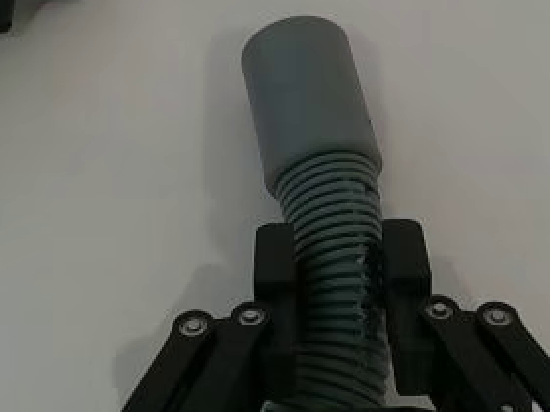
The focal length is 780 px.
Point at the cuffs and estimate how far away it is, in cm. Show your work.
Position in the image: (298, 87)
Opposite edges: (250, 110), (360, 86)
Apparent size = sqrt((360 - 250)^2 + (110 - 86)^2) = 113 px
Real size: about 2.6 cm
Distance = focal length * real size / apparent size = 780 * 2.6 / 113 = 17.9 cm
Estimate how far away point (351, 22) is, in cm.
18.8
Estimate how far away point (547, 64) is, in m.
0.182
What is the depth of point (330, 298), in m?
0.162
